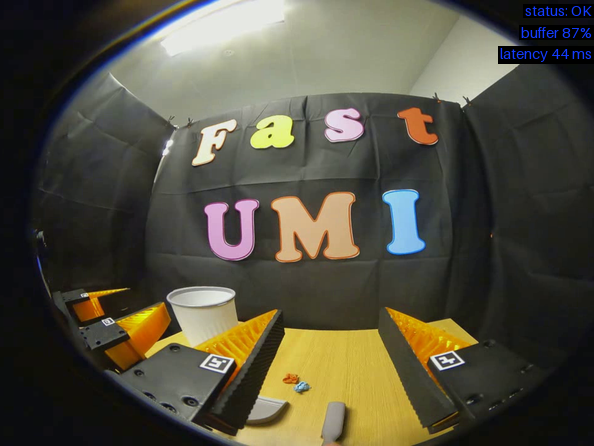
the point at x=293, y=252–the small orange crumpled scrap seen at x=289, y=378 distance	47 centimetres
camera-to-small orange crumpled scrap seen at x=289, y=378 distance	35 centimetres
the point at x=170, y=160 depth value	98 centimetres
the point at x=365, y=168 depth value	73 centimetres
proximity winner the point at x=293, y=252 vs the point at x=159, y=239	The point at x=293, y=252
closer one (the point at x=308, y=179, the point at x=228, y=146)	The point at x=308, y=179
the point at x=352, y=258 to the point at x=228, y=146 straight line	83 centimetres
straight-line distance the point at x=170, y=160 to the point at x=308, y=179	86 centimetres
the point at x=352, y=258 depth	67 centimetres
